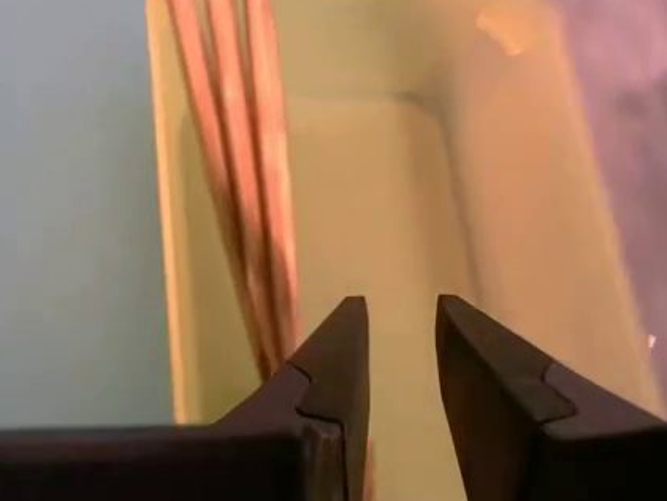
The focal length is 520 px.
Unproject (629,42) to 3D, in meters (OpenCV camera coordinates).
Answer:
(1.194, -0.840, 2.019)

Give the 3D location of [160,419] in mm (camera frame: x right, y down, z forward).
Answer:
(-55, 54, 167)

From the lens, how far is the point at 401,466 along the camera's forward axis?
19.1cm

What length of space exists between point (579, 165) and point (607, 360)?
62 millimetres

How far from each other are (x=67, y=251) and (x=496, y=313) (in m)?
0.154

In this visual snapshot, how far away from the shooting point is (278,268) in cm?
14.0

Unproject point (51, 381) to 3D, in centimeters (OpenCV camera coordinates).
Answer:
(-8.4, 3.9, 15.7)

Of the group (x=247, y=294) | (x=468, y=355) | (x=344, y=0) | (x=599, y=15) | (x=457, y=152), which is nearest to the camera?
(x=468, y=355)

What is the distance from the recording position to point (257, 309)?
0.459 feet

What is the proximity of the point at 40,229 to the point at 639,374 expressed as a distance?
7.41 inches

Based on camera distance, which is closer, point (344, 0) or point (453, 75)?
point (344, 0)

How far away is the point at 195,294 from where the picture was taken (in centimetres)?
17.8

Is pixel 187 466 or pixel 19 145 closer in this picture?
pixel 187 466

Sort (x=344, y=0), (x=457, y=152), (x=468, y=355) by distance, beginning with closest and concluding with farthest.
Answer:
(x=468, y=355) < (x=344, y=0) < (x=457, y=152)

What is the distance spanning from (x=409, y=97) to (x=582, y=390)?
180mm

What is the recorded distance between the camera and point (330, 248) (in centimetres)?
20.3

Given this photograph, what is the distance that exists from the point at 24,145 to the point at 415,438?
170 mm

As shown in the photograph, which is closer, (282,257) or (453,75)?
(282,257)

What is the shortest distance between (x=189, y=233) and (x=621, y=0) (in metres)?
2.486

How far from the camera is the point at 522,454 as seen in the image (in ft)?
0.213

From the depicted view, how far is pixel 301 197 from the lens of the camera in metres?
0.202

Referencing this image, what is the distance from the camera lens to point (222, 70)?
0.133 metres

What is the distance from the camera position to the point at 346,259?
204 millimetres
